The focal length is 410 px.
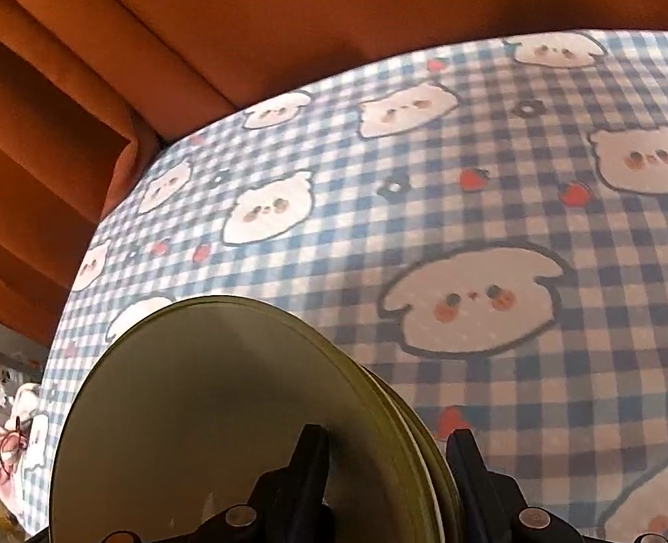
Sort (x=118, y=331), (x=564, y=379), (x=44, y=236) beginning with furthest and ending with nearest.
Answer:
(x=44, y=236) > (x=118, y=331) > (x=564, y=379)

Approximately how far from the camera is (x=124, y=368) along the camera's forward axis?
0.12m

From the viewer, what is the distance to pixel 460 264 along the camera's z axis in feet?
0.88

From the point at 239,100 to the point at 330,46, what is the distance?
0.510 feet

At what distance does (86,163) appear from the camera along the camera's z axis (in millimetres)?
609

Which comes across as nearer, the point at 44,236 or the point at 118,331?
the point at 118,331

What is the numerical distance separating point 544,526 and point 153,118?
2.098ft

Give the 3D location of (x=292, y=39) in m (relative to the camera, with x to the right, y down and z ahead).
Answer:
(-0.058, -0.286, 0.444)

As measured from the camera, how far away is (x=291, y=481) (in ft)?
0.28

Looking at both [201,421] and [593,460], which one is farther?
[593,460]

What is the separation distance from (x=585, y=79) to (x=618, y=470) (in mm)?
350

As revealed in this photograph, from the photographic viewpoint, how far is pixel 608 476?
0.519 ft

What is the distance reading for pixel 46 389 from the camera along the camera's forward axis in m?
0.45

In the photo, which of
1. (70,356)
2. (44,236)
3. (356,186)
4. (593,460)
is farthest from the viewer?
(44,236)

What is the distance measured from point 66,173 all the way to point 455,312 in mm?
670

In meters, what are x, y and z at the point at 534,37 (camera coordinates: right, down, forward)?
(0.208, -0.273, 0.364)

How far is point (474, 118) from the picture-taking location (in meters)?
0.34

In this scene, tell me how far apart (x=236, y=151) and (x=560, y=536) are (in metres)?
0.50

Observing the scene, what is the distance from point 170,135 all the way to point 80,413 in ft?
1.85

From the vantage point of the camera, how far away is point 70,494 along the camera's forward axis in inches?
4.27

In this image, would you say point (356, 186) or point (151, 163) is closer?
point (356, 186)

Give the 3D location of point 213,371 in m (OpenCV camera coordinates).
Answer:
(-0.038, 0.029, 0.120)

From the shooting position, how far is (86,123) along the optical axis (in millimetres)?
584
